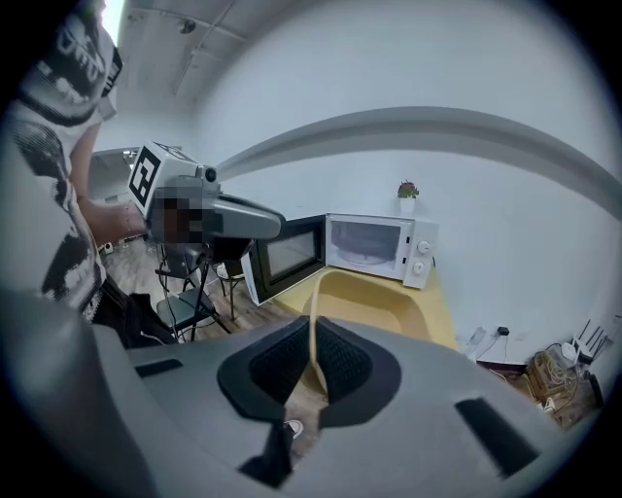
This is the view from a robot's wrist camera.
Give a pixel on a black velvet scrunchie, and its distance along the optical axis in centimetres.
I don't see any black velvet scrunchie in this image.

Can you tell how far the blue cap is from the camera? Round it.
I can't answer that: there isn't a blue cap in the photo.

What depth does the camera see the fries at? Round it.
I don't see the fries anywhere in the frame.

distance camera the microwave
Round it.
74 cm or so.

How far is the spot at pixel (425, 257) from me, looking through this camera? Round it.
About 42 cm from the camera.

